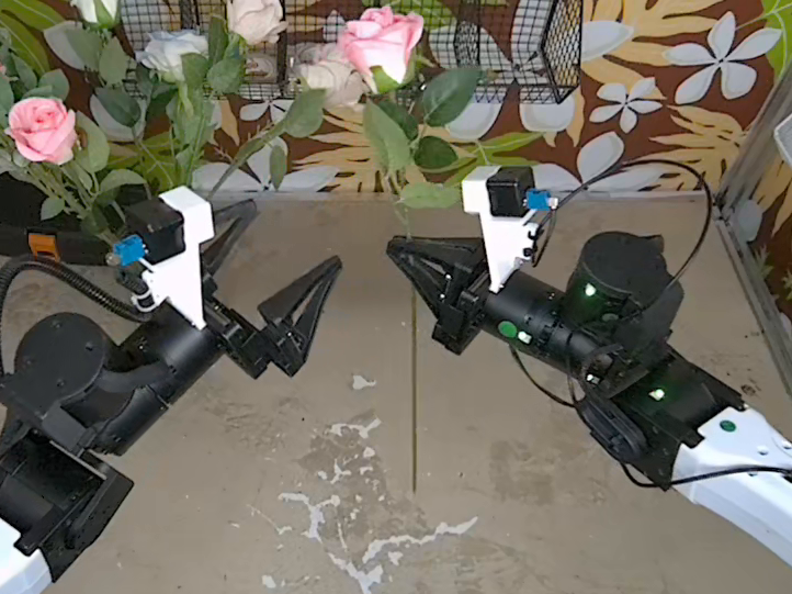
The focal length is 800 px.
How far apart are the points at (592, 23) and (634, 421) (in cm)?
65.3
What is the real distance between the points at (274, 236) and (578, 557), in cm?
59.5
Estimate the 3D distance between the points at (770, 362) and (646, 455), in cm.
61.3
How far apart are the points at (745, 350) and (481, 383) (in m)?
0.593
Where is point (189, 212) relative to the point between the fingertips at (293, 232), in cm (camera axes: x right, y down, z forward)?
-6.5, -0.7, -9.4
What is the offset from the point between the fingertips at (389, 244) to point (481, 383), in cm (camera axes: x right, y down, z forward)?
7.1, 11.6, -3.3
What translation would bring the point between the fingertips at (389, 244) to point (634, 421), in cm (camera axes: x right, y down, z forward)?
15.7, 12.9, -13.3
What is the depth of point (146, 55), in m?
0.828
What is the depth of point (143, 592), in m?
0.866
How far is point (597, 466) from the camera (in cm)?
95.8
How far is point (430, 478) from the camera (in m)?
0.947
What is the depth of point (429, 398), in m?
1.016
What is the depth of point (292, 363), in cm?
56.1
